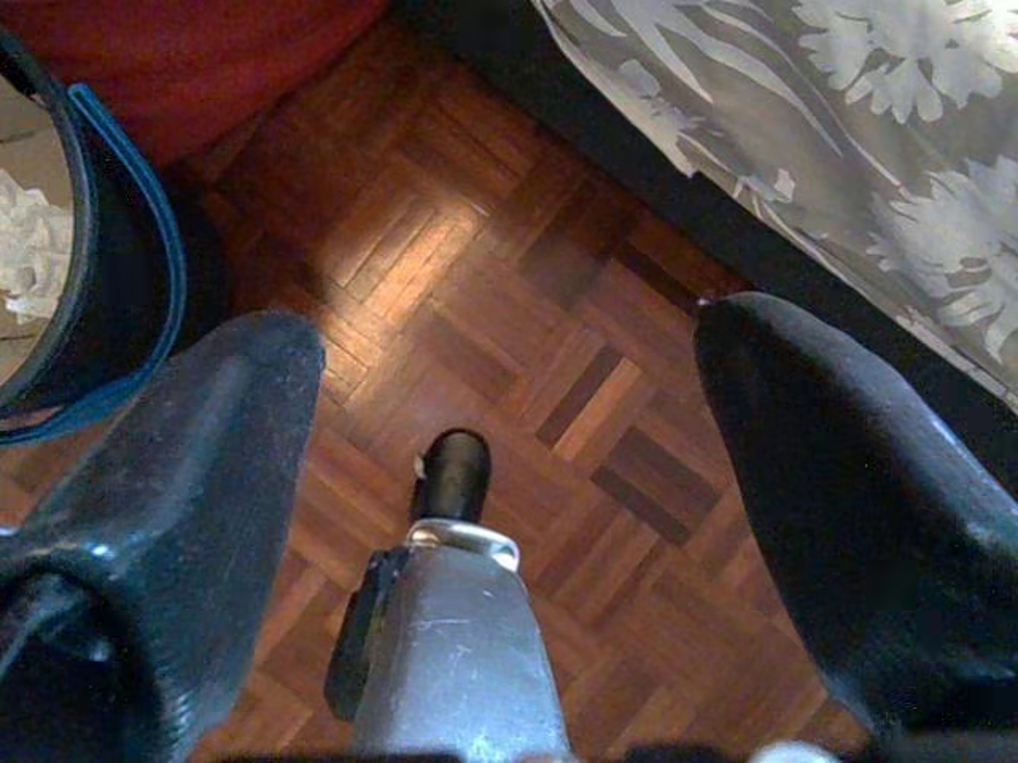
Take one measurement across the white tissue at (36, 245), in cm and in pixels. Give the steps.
Real size ≈ 9.3 cm
Opposite edges: (36, 189), (36, 317)
Size in pixels = 317 - 189 = 128 px
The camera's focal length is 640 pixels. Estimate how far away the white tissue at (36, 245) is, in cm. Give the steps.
Depth = focal length * real size / size in pixels = 640 * 9.3 / 128 = 46.5 cm
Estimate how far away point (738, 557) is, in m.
0.662
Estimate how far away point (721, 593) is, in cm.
66.3
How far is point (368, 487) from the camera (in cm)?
64.7
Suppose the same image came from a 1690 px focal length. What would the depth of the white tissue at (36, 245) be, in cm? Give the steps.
Depth = focal length * real size / size in pixels = 1690 * 9.3 / 128 = 122.8 cm
